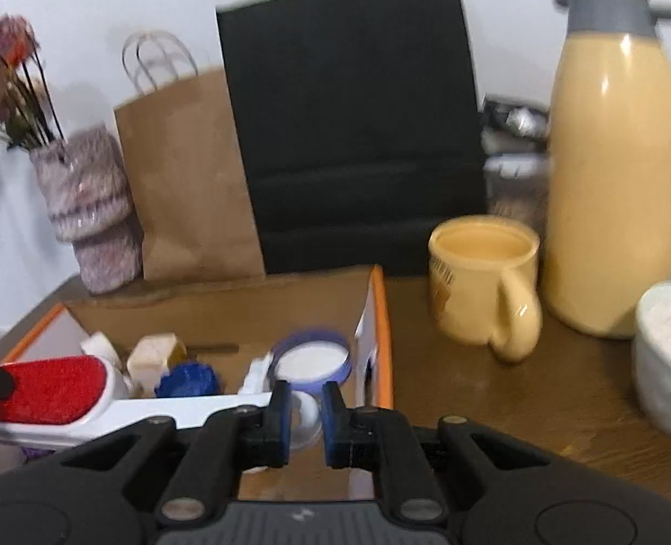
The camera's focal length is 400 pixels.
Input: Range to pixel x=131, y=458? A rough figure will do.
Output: 7 centimeters
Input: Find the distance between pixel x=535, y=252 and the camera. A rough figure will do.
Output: 30 centimeters
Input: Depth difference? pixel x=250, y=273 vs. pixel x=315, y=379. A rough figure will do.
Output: 20 centimeters
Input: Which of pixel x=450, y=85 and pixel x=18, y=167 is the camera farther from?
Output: Pixel x=18, y=167
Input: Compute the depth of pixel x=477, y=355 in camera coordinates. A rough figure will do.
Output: 32 centimeters
